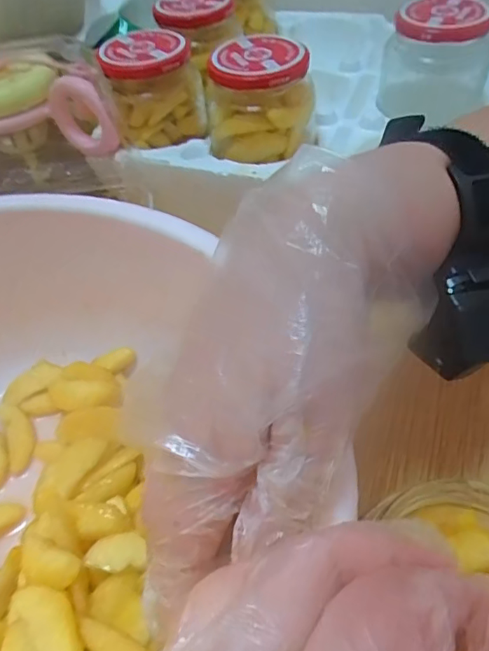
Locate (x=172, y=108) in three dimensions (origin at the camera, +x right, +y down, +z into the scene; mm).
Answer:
(-56, -168, 405)

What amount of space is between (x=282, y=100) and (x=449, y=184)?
0.669 ft

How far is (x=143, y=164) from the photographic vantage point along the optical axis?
1.320ft

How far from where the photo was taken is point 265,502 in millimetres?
160

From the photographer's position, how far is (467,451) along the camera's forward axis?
0.997ft

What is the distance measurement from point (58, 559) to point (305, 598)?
0.483ft

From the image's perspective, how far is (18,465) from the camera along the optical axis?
309 mm

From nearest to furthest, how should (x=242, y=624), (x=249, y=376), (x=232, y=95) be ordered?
(x=242, y=624) → (x=249, y=376) → (x=232, y=95)

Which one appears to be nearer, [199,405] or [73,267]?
[199,405]

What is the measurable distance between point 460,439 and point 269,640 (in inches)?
9.37

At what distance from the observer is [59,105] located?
1.339ft

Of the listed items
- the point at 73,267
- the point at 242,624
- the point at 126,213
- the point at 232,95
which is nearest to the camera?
the point at 242,624

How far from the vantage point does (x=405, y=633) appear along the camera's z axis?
9.9 cm

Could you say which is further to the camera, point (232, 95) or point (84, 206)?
point (232, 95)

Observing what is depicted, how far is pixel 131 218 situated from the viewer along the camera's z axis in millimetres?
279

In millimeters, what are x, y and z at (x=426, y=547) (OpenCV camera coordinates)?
(49, 60, 141)

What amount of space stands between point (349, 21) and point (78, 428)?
0.49 metres

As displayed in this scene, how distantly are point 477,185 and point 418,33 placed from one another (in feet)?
0.77

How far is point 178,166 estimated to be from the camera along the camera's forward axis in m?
0.39

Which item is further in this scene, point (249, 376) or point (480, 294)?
point (480, 294)

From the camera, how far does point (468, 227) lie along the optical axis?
21.3 centimetres

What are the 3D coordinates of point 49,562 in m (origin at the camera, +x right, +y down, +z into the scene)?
(-0.083, 0.101, 0.223)

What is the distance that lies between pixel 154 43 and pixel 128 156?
3.25 inches
